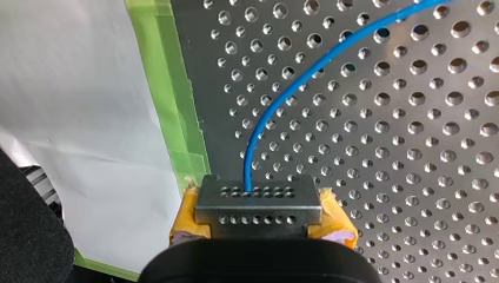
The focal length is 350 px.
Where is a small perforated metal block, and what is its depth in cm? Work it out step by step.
Pixel: (271, 212)
Opposite edges: (195, 206), (320, 206)
Size in the image = 320 - 195 = 125 px
True size ≈ 3.8 cm
Depth = focal length · true size / size in the image = 350 · 3.8 / 125 = 10.6 cm
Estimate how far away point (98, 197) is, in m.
0.450
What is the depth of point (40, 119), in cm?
41.2
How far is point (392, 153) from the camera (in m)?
0.245
